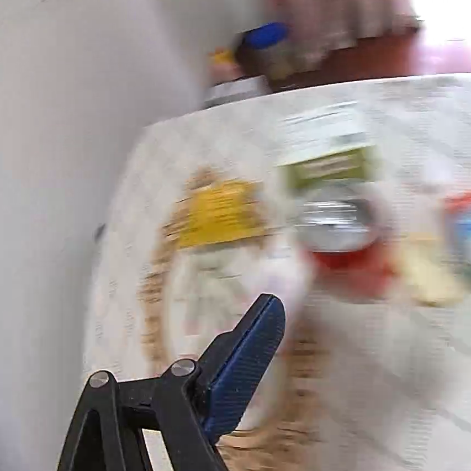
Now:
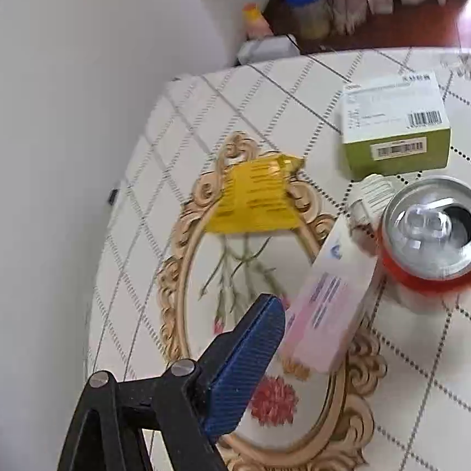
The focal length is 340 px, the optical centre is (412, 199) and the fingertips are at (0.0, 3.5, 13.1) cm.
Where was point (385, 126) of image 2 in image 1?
[317, 149]
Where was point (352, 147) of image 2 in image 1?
[292, 168]
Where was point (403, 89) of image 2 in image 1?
[335, 116]
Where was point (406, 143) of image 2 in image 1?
[334, 161]
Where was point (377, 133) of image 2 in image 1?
[311, 155]
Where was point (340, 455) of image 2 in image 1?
[293, 433]
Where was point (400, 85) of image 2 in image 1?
[332, 113]
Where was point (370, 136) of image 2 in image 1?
[304, 157]
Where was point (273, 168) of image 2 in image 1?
[237, 191]
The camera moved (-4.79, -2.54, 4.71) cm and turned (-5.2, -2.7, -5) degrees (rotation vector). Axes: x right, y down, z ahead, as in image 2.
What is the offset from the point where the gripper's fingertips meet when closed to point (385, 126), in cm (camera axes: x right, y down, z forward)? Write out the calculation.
Same point in image 1: (317, 149)
Lens distortion: too large to triangulate
Estimated depth ≈ 25.1 cm
Right of the camera = (x − centre x) × depth / focal length = (385 − 412) × 25.1 / 340 = -2.0 cm
Down from the camera = (y − centre y) × depth / focal length = (126 − 199) × 25.1 / 340 = -5.4 cm
From the fingertips = (right, down, depth) − fingertips = (-2.0, -5.4, 25.1) − (0.0, 3.5, 13.1) = (-2.0, -8.9, 12.0) cm
If I closed now, would that point be between the fingertips? no
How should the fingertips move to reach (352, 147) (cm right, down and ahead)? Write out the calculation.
Same point in image 1: (292, 168)
Lens distortion: too large to triangulate
Estimated depth ≈ 25.0 cm
Right of the camera = (x − centre x) × depth / focal length = (352 − 412) × 25.0 / 340 = -4.4 cm
Down from the camera = (y − centre y) × depth / focal length = (147 − 199) × 25.0 / 340 = -3.8 cm
From the fingertips = (right, down, depth) − fingertips = (-4.4, -3.8, 25.0) − (0.0, 3.5, 13.1) = (-4.4, -7.3, 11.9) cm
If I closed now, would that point be between the fingertips? no
